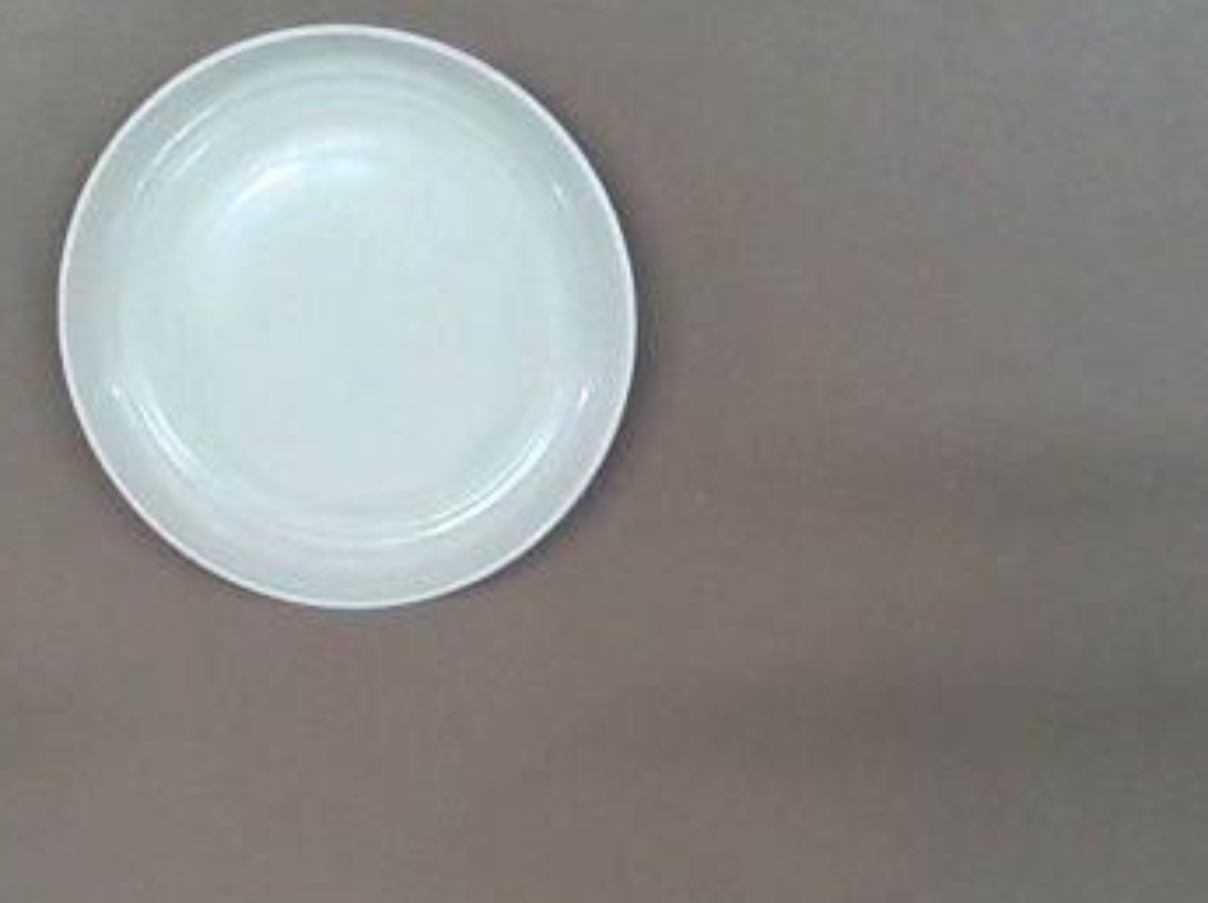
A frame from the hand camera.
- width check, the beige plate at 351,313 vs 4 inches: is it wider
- Yes
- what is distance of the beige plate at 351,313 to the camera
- Approx. 19.0 inches
